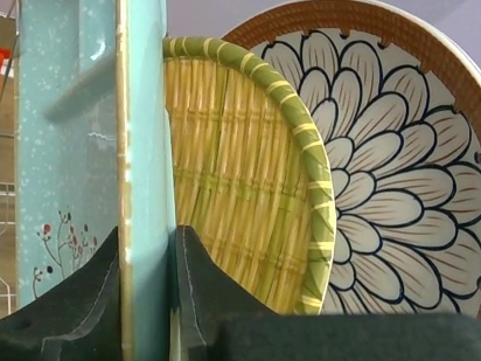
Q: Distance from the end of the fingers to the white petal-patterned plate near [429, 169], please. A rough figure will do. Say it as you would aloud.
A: One hundred sixteen millimetres
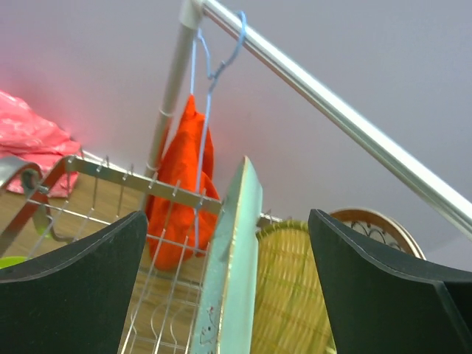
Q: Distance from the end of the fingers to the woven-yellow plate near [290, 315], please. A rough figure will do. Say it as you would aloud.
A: One hundred sixty millimetres
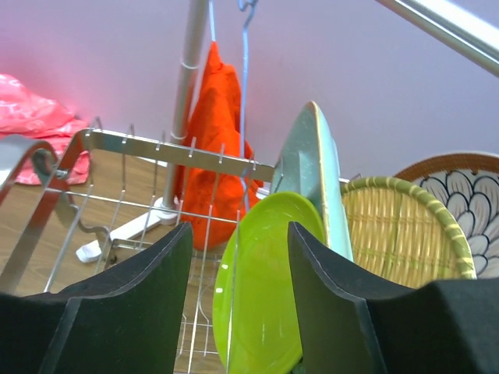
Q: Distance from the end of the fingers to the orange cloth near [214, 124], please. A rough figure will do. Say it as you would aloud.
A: Two hundred eighty-one millimetres
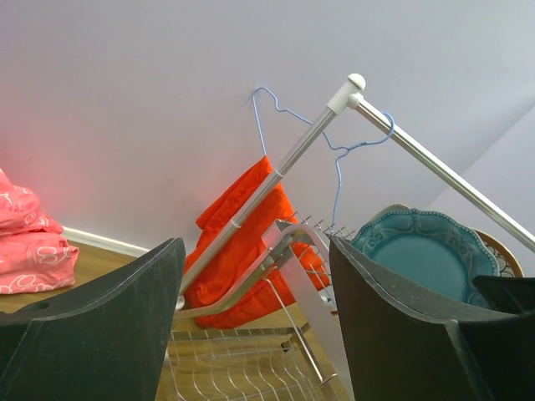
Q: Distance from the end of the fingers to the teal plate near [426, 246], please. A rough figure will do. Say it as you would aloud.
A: Three hundred ninety millimetres
